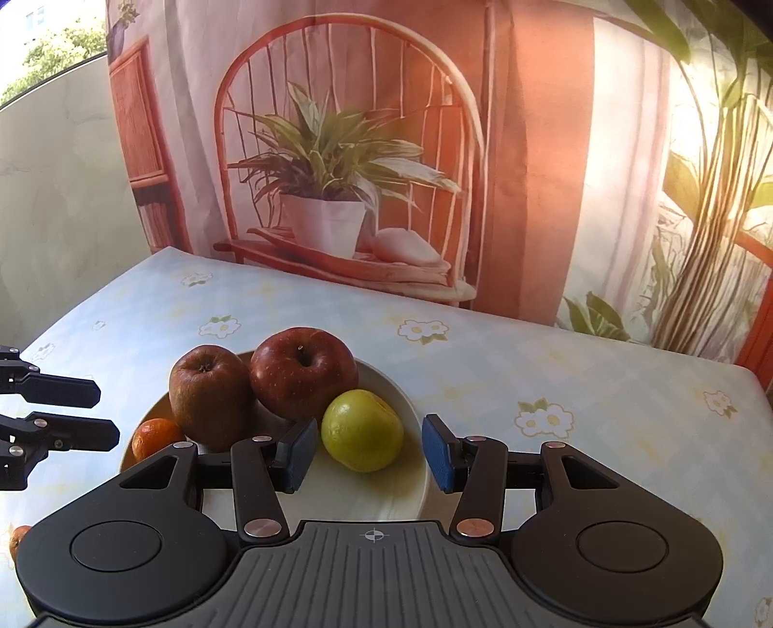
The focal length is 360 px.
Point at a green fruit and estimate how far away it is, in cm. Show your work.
Location: (361, 428)
Opposite edges: (328, 407), (396, 456)
Size in pixels = sqrt((396 - 328)**2 + (456 - 407)**2) = 84 px
Physical size ~ 4.6 cm
Distance from the camera = focal length * physical size / size in pixels = 360 * 4.6 / 84 = 19.7 cm
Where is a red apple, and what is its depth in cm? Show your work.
Location: (302, 367)
Opposite edges: (265, 406), (337, 338)
Size in pixels = sqrt((337 - 265)**2 + (406 - 338)**2) = 99 px
Physical size ~ 6.2 cm
Distance from the camera = focal length * physical size / size in pixels = 360 * 6.2 / 99 = 22.5 cm
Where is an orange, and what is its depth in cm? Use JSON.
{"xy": [154, 435], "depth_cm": 18.7}
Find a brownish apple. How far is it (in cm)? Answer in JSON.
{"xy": [210, 393], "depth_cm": 19.8}
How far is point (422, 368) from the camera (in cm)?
28.4
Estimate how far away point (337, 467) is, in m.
0.209
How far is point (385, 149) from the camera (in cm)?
37.4
